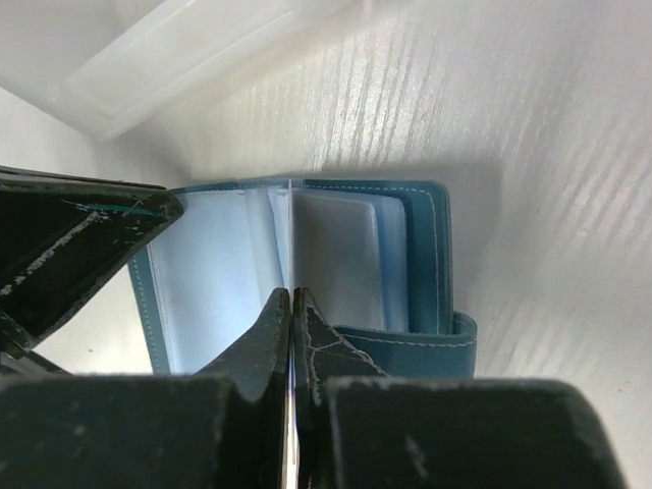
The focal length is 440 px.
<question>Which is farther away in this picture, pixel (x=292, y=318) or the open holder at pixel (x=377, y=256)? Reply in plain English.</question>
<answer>The open holder at pixel (x=377, y=256).</answer>
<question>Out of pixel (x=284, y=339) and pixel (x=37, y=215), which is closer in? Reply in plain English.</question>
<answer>That would be pixel (x=284, y=339).</answer>
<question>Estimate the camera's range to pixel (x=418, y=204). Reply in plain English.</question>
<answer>0.153 m.</answer>
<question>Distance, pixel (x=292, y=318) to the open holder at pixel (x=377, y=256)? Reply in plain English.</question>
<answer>That's roughly 0.055 m.</answer>
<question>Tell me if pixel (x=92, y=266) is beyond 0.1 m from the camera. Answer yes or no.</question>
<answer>yes</answer>
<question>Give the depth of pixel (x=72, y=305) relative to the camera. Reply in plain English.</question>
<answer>That's 0.163 m.</answer>
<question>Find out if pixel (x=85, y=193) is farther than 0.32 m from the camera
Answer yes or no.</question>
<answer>no</answer>
